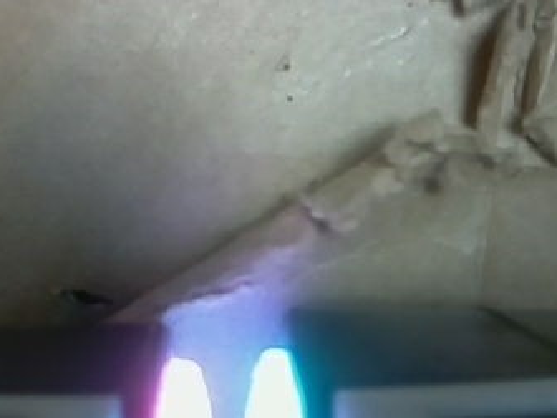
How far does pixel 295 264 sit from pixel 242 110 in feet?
0.06

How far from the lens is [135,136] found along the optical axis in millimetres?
60

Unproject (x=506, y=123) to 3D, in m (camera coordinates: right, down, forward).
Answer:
(0.026, -0.010, 0.065)

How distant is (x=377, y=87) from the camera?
0.06 m

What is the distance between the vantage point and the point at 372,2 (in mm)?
62

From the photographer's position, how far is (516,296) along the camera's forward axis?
0.07 meters

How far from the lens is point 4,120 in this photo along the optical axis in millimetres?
57

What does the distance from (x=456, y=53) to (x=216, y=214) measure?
0.109 ft

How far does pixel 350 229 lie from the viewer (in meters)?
0.07

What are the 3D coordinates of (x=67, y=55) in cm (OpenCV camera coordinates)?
(-2.3, -1.7, 5.7)

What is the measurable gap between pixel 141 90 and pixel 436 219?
0.04 m

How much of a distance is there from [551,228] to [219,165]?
41mm

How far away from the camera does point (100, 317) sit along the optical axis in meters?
0.06

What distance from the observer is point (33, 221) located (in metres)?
0.06

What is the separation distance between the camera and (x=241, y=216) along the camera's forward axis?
6.3cm

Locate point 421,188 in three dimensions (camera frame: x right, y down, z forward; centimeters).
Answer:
(1.7, -0.2, 6.5)

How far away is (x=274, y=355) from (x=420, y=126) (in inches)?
1.24
